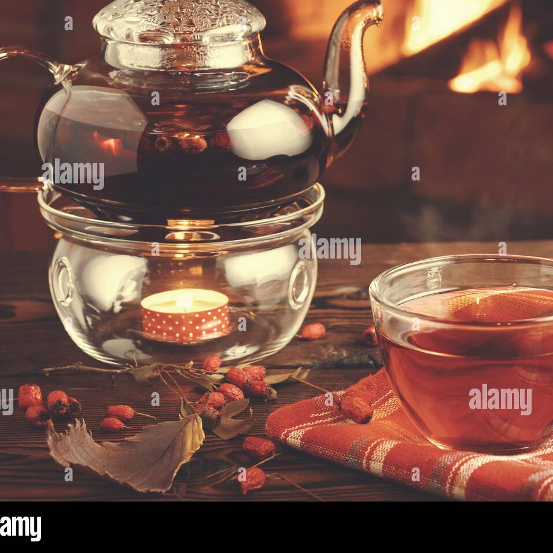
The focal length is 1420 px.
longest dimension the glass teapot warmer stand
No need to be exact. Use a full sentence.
At its longest, the glass teapot warmer stand measures roughly 12 cm.
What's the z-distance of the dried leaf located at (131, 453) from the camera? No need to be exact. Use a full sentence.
The scene depth at the dried leaf located at (131, 453) is 55 cm.
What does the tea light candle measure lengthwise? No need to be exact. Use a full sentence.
From one end to the other, the tea light candle is roughly 4 cm.
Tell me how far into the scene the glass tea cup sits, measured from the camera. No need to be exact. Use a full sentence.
The glass tea cup is at a depth of 53 cm.
